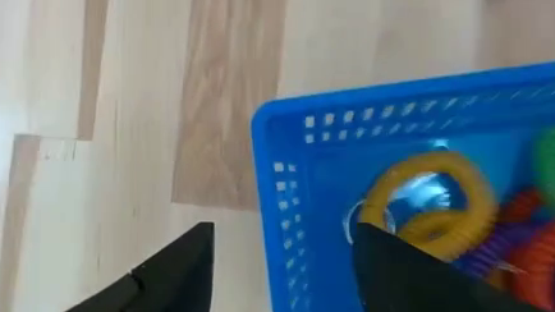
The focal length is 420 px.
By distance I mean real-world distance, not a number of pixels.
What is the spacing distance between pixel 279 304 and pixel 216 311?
0.247 feet

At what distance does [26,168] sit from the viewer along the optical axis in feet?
0.666

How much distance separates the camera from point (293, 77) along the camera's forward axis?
19.8cm

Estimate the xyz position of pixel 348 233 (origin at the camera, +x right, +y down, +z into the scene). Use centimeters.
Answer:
(3.2, 3.5, 19.1)

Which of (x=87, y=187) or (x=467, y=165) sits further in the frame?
(x=87, y=187)

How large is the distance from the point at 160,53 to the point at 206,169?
6.2 cm

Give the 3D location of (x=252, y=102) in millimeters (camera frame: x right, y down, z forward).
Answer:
(-12, -25, 198)

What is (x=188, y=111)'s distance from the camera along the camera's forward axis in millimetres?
200

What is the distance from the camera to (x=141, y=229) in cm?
19.7

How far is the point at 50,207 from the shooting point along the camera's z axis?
0.201 meters

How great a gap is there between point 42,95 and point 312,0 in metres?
0.144

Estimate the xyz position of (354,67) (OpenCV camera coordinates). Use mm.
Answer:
(35, -41, 197)

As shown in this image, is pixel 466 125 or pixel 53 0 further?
pixel 53 0

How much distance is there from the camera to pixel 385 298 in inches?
3.40

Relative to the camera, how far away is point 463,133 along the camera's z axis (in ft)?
0.618

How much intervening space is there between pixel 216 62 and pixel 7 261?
14.8 cm

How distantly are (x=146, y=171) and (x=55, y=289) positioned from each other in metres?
0.076

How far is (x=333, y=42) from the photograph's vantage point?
7.79 inches

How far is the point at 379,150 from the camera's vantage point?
0.630ft

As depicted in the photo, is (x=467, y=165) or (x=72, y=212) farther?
(x=72, y=212)

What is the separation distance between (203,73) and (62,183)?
0.298 ft
